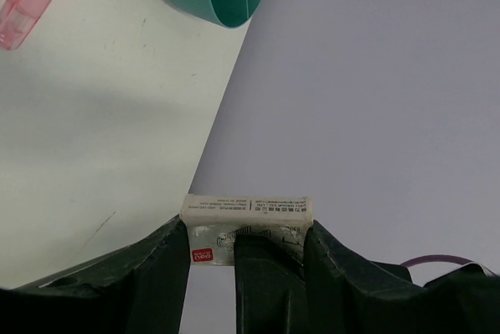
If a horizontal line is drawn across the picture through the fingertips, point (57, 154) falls above it.
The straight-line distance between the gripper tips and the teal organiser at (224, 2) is 39.2 cm.
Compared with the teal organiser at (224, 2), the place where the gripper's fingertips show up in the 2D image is lower.
